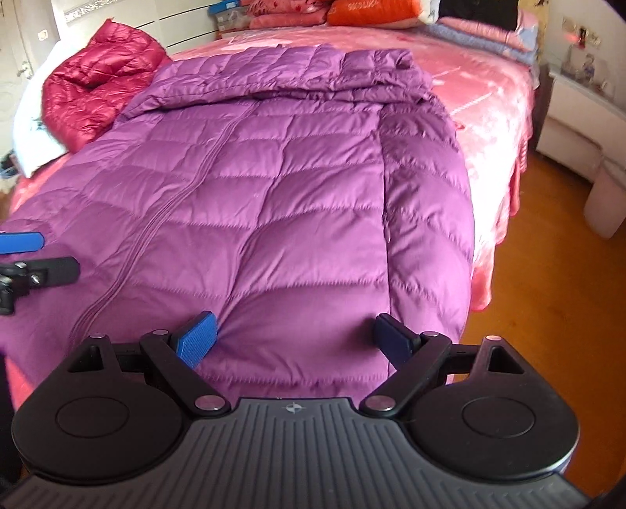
Measured from the camera, the surface at (485, 279) is 374 millimetres away.
In this image, the depth of the surface at (513, 232) is roughly 857 millimetres.
The surface at (520, 295) lies at a distance from the surface at (376, 285) of about 809 millimetres.
